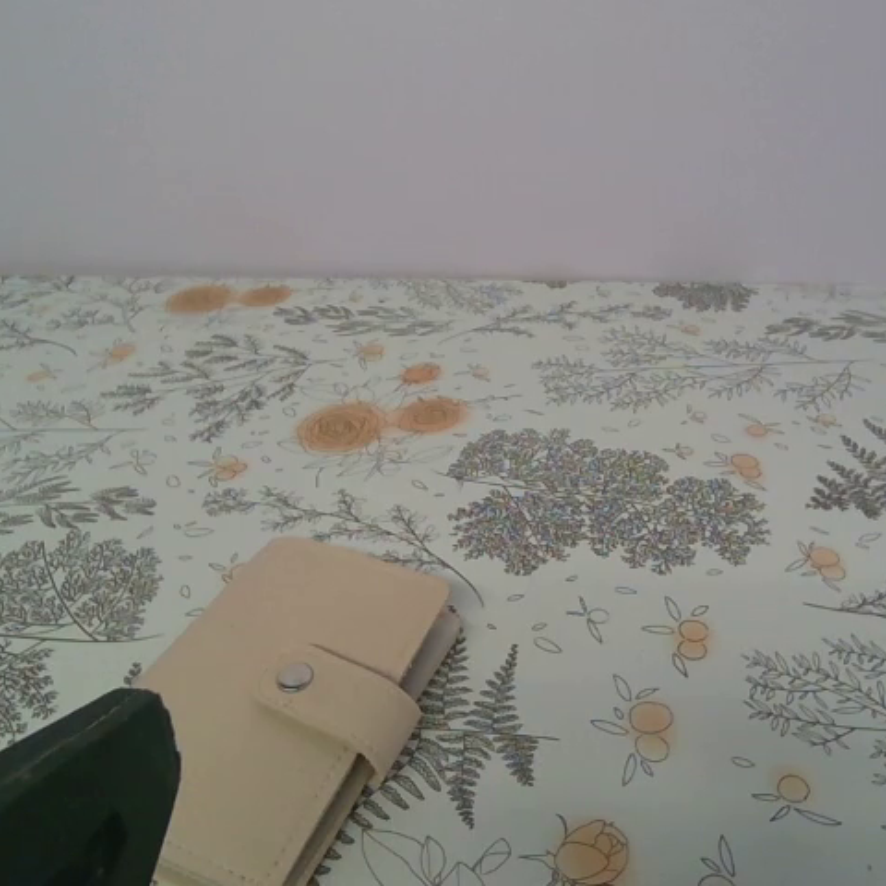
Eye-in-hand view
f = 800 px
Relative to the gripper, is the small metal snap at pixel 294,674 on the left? Yes.
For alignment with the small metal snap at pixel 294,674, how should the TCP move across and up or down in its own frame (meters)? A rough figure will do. 0.07 m to the left, then 0.08 m down.
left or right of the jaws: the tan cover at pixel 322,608 Left.
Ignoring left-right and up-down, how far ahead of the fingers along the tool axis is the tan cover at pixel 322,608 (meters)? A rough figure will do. 0.13 m.
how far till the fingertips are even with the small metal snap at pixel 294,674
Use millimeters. 101 mm.
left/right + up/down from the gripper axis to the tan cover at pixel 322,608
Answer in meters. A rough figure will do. 0.07 m to the left, then 0.08 m down.
